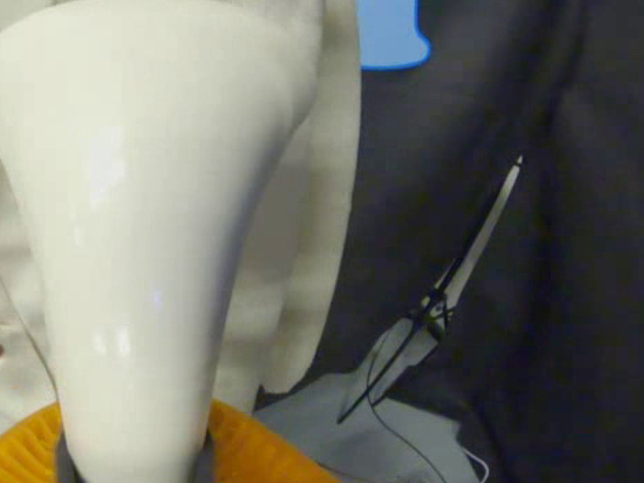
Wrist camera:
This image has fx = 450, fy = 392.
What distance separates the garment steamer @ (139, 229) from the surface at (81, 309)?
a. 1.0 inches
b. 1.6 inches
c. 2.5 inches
a. 1.0 inches
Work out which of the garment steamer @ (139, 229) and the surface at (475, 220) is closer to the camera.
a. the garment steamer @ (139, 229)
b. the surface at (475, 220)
a. the garment steamer @ (139, 229)
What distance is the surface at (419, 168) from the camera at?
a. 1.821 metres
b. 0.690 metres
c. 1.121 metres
b. 0.690 metres
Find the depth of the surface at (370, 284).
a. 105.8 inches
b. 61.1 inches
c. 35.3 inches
c. 35.3 inches
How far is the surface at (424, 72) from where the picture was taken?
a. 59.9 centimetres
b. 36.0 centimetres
a. 59.9 centimetres
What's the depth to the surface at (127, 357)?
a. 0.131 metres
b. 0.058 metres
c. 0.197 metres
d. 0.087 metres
d. 0.087 metres
